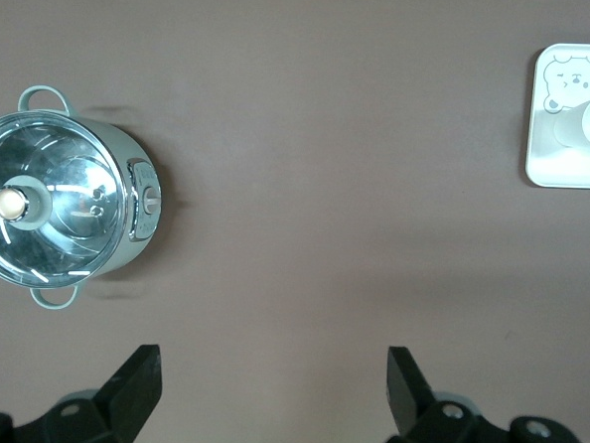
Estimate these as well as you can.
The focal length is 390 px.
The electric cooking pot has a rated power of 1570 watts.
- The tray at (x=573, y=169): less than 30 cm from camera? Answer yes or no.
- No
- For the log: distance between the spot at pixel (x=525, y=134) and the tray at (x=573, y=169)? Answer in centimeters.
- About 9.4 cm
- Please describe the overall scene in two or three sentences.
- A plain greyish-brown surface is viewed from above, with an electric cooking pot with a transparent lid at the left. A white tray bearing a bear drawing, with a white object on it, is partly visible at the upper right. Two dark gripper parts extend into view from the bottom edge.
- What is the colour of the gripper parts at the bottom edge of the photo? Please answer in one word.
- Black
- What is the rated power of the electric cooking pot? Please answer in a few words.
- 1570 watts
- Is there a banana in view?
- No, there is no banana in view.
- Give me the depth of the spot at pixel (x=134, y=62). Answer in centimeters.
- About 62.9 cm
